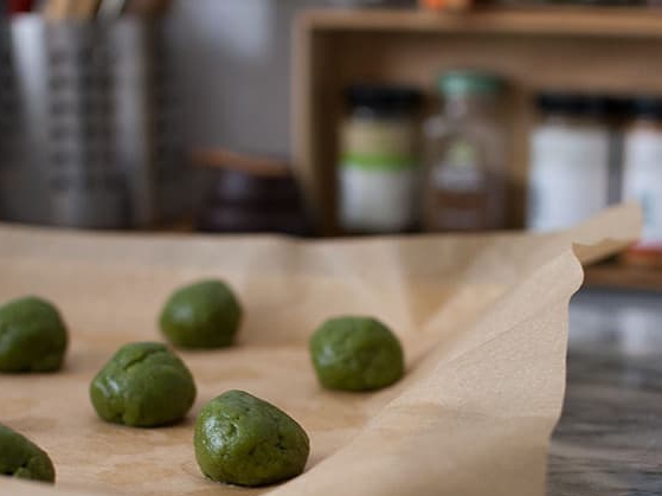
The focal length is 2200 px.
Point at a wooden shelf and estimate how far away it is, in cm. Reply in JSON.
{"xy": [576, 24], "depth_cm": 140.7}
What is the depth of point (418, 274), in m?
1.235
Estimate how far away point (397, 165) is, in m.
1.488
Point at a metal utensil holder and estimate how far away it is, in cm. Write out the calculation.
Pixel: (60, 123)
Opposite edges: (51, 24), (68, 225)
Apparent size = sqrt((68 - 51)^2 + (225 - 24)^2) = 202 px
Physical size ≈ 13.8 cm
Distance from the camera = focal length * physical size / apparent size = 2200 * 13.8 / 202 = 150.3 cm
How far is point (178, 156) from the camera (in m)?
1.603
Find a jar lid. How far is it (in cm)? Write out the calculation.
Pixel: (572, 104)
Opposite edges: (535, 101), (611, 107)
Apparent size = sqrt((611 - 535)^2 + (107 - 101)^2) = 76 px
Physical size ≈ 4.9 cm
Distance from the camera = focal length * physical size / apparent size = 2200 * 4.9 / 76 = 141.8 cm
